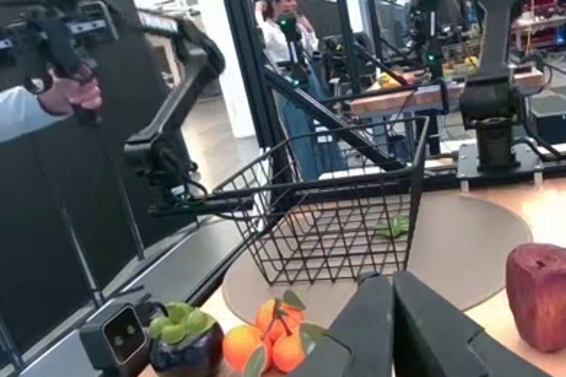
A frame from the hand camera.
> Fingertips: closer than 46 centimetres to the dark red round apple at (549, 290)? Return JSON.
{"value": true}
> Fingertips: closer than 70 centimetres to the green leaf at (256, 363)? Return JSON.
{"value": true}
